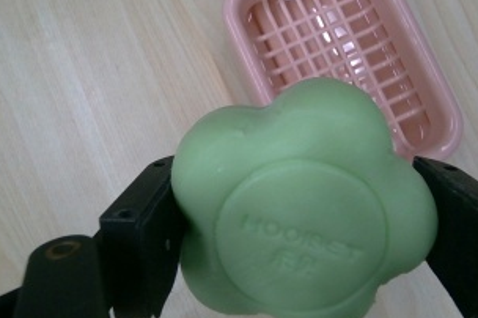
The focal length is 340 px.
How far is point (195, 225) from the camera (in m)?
0.076
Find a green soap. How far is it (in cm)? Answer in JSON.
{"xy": [305, 202], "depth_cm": 6.7}
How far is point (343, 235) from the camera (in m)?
0.069
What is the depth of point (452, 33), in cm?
19.6
